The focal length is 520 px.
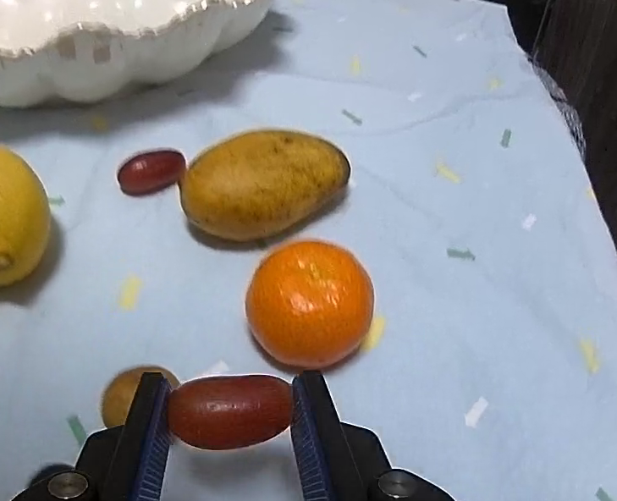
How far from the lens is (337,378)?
18.1 cm

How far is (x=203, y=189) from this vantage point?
0.20 m

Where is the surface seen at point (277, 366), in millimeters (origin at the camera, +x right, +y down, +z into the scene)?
(-11, 41, 183)

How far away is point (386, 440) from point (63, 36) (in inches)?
8.32

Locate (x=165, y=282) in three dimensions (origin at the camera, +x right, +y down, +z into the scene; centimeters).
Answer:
(-5.7, 1.3, 20.2)

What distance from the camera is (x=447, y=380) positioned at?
18.4 centimetres

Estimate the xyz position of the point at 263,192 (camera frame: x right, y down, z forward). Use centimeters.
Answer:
(-1.7, -2.3, 20.2)

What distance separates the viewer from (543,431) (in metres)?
0.17

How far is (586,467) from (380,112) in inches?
8.56

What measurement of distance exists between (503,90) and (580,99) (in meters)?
0.24

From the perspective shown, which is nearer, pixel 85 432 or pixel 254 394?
pixel 254 394

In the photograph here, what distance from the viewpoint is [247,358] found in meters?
0.18

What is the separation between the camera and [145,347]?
0.18 m

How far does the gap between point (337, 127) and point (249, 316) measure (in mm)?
143

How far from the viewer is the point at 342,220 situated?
23.3 centimetres

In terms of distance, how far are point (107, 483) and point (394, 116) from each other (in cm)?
26.6

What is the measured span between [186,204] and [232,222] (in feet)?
0.07

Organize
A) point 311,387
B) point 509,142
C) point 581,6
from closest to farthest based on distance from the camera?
point 311,387 → point 509,142 → point 581,6

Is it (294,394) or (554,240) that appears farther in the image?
(554,240)

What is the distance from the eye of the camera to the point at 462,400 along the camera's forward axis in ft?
0.59

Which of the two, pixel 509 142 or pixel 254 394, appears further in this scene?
pixel 509 142

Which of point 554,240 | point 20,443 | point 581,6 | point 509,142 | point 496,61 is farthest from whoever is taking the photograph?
point 581,6

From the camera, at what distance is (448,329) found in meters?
0.20
